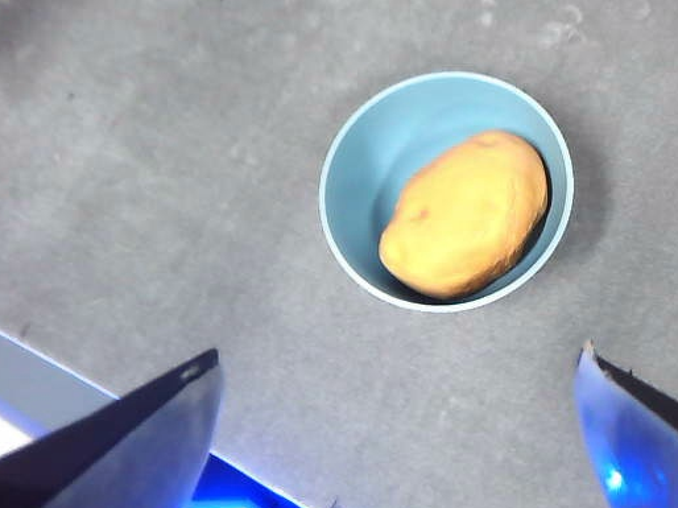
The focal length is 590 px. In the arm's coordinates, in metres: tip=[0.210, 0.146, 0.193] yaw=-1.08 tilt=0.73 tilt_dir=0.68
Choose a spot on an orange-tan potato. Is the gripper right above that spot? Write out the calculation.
Orange-tan potato: at (467, 215)
Going straight down, the gripper lands at: (453, 421)
Gap right in the picture ~ 0.012 m
Gap up in the picture ~ 0.086 m
Picture right, in the arm's axes = (cos(yaw), sin(yaw)) = (cos(-1.08), sin(-1.08)) = (0.471, -0.882)
Picture up, in the arm's axes = (-sin(yaw), cos(yaw)) = (0.882, 0.471)
Move = gap right * picture right + gap up * picture up = 0.012 * (0.471, -0.882) + 0.086 * (0.882, 0.471) = (0.082, 0.030) m
New position = tip + move = (0.210, 0.146) + (0.082, 0.030) = (0.292, 0.176) m
Distance to move = sqrt(0.082**2 + 0.030**2) = 0.087 m
Lined up (within 0.02 m)? 0.087 >= 0.02, so no
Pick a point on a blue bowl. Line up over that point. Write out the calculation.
Blue bowl: at (352, 172)
Going straight down, the gripper lands at: (453, 421)
Gap right in the picture ~ -0.048 m
Gap up in the picture ~ 0.122 m
Picture right, in the arm's axes = (cos(yaw), sin(yaw)) = (cos(-1.08), sin(-1.08)) = (0.471, -0.882)
Picture up, in the arm's axes = (-sin(yaw), cos(yaw)) = (0.882, 0.471)
Move = gap right * picture right + gap up * picture up = -0.048 * (0.471, -0.882) + 0.122 * (0.882, 0.471) = (0.085, 0.100) m
New position = tip + move = (0.210, 0.146) + (0.085, 0.100) = (0.295, 0.246) m
Distance to move = sqrt(0.085**2 + 0.100**2) = 0.131 m
Lined up before the move (within 0.02 m)? 0.131 >= 0.02, so no
